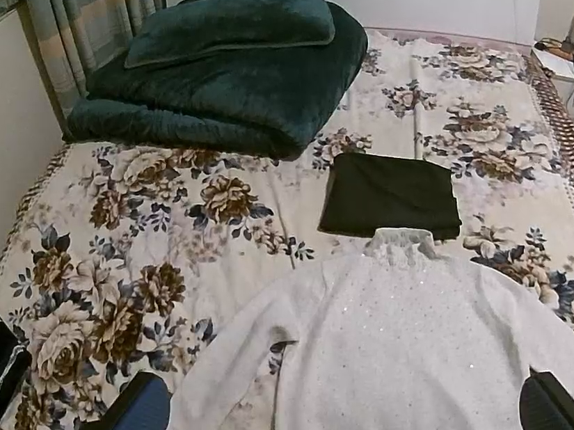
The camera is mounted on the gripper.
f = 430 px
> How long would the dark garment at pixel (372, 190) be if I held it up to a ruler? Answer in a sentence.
End to end, the dark garment at pixel (372, 190) spans about 30.4 cm.
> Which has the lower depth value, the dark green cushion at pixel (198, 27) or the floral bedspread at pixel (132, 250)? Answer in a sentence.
Comparing the dark green cushion at pixel (198, 27) and the floral bedspread, the smaller distance from the camera belongs to the floral bedspread.
